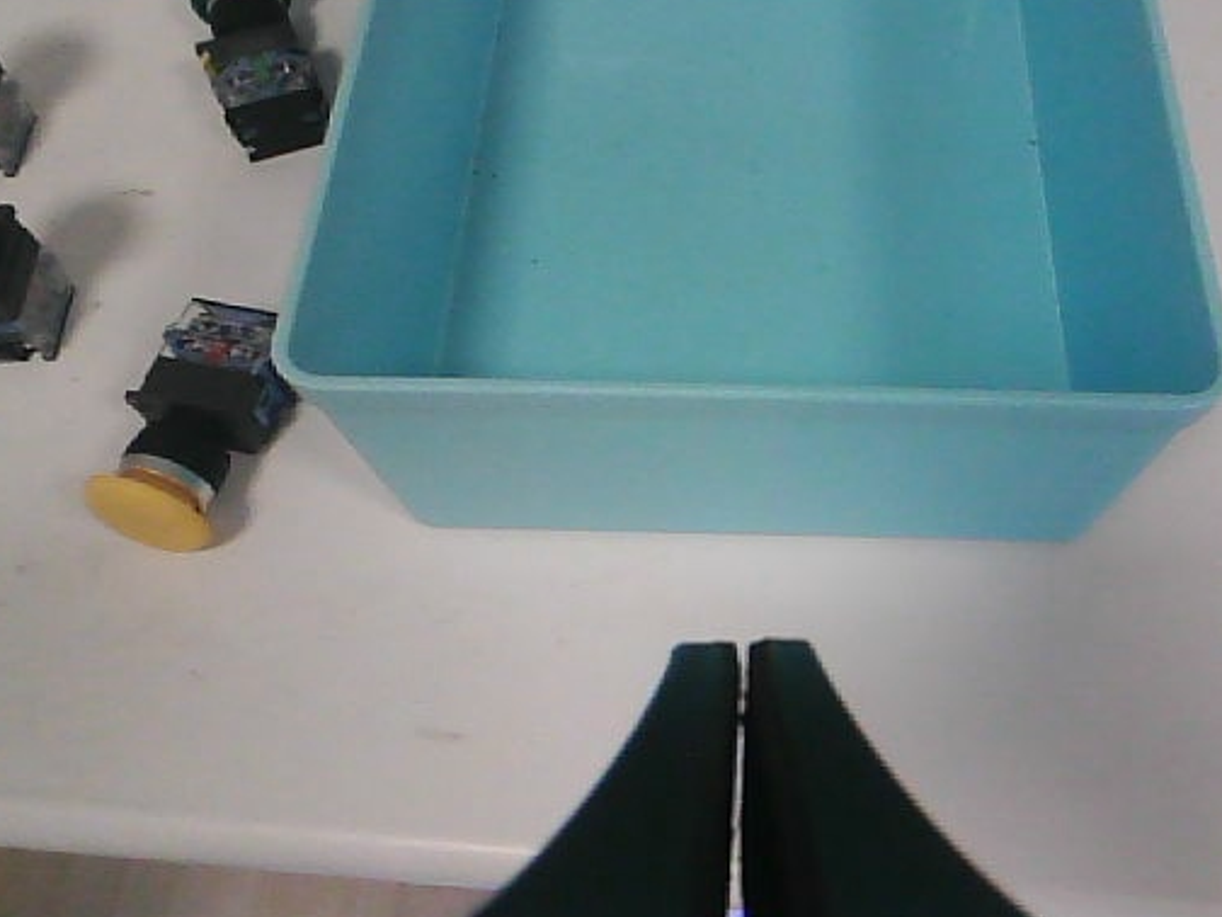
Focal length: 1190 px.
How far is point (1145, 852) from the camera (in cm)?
33.7
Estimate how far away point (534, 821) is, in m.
0.338
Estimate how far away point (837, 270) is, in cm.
42.9
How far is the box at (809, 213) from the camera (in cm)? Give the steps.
True span ≈ 23.2 cm
Edges: (316, 213), (1198, 213)
Span in the image = 1198 - 316 = 882 px
Distance = focal length * true span / span in the image = 1190 * 23.2 / 882 = 31.3 cm
